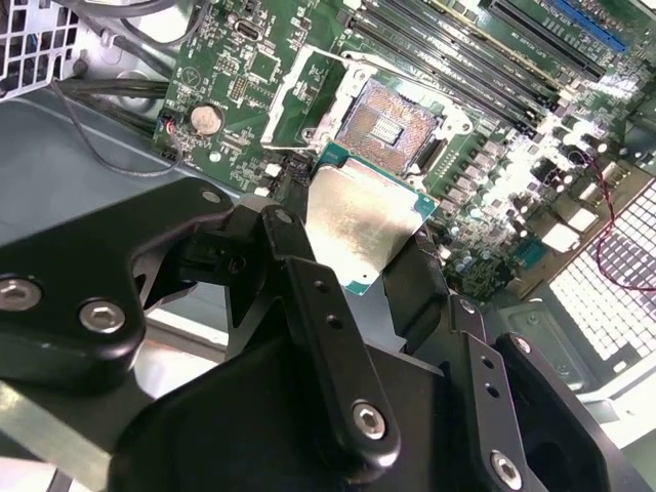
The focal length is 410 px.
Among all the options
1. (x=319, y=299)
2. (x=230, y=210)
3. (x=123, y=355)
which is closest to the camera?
(x=123, y=355)

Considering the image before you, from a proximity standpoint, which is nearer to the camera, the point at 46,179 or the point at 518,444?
the point at 518,444

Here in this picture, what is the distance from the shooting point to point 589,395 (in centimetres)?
22.8

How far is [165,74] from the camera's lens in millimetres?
274

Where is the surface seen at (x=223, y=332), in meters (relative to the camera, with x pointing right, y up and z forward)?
(-0.046, -0.040, 0.183)

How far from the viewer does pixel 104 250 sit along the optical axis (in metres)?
0.07

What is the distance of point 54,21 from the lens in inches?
8.95

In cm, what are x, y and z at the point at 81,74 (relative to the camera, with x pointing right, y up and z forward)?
(-16.7, 11.5, 27.3)

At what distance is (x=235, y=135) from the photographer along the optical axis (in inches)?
11.18

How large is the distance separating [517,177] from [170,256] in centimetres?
27.3

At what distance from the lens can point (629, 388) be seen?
0.738ft

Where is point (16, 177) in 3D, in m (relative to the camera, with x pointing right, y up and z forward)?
(-0.165, 0.035, 0.213)

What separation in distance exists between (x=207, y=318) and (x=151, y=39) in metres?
0.20

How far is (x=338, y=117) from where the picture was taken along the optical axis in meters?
0.27

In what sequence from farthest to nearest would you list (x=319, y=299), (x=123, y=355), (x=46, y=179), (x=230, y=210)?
1. (x=46, y=179)
2. (x=230, y=210)
3. (x=319, y=299)
4. (x=123, y=355)

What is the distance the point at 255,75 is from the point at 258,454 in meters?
0.25

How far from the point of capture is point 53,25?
0.23 metres

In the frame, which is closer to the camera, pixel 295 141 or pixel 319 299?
pixel 319 299

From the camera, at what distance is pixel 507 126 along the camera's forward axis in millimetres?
280

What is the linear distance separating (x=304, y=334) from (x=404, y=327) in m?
0.07

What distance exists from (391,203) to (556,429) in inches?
3.48

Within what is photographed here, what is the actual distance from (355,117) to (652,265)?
20.7 centimetres

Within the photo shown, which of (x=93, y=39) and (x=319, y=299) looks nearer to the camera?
(x=319, y=299)
